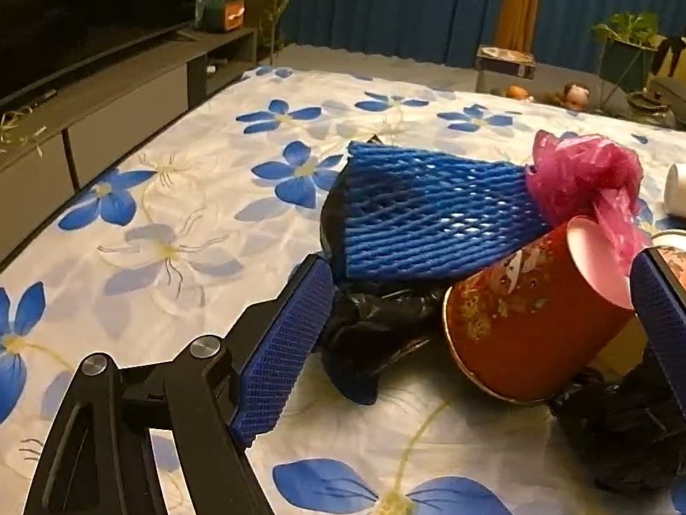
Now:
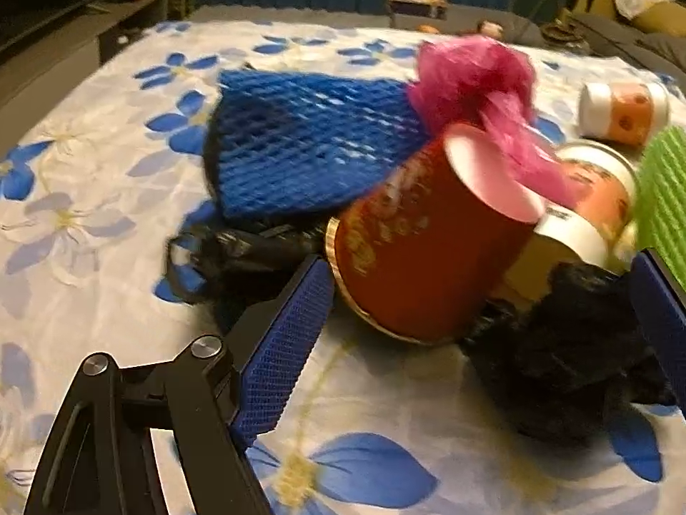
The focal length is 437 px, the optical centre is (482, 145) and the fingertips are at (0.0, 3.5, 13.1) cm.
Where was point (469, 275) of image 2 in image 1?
[572, 351]
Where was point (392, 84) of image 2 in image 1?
[510, 167]
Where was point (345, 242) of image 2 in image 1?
[460, 310]
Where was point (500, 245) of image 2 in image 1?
[604, 327]
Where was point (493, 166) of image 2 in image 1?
[604, 259]
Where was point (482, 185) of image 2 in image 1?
[595, 276]
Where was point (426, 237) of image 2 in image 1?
[540, 315]
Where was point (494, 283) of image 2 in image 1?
[591, 357]
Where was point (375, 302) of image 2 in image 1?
[483, 366]
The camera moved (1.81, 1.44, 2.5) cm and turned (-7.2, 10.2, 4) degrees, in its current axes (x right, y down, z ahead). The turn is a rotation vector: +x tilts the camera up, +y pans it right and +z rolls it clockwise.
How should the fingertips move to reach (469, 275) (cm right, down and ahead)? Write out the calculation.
Same point in image 1: (572, 351)
Lens distortion: too large to triangulate
Estimated depth ≈ 16.4 cm
Right of the camera ≈ -0.5 cm
Down from the camera ≈ 5.1 cm
From the fingertips = (right, down, depth) - fingertips = (-0.5, 5.1, 16.4) - (0.0, 3.5, 13.1) = (-0.5, 1.6, 3.3) cm
Would the fingertips close on that exact spot? no
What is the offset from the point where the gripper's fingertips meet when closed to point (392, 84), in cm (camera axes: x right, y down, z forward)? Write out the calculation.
Same point in image 1: (510, 167)
Lens distortion: small
Without the rotation = (510, 167) rotated by (7.2, -10.2, -4) degrees = (431, 113)
Parallax in x = 431 - 392 = 39 px
Pixels from centre = 431 - 482 = -51 px
Depth = (focal length × move right - pixels from centre × move ahead) / parallax = (437 × 1.81 - (-51) × 2.5) / 39 = (790.97 - (-127.5)) / 39 = 918.47 / 39 = 23.6 cm
Right of the camera = (x - centre x) × depth / focal length = (392 - 482) × 23.6 / 437 = -4.9 cm
Down from the camera = (y - centre y) × depth / focal length = (84 - 145) × 23.6 / 437 = -3.3 cm
From the fingertips = (right, down, depth) - fingertips = (-4.9, -3.3, 23.6) - (0.0, 3.5, 13.1) = (-4.9, -6.8, 10.5) cm
Would the fingertips close on that exact spot? no
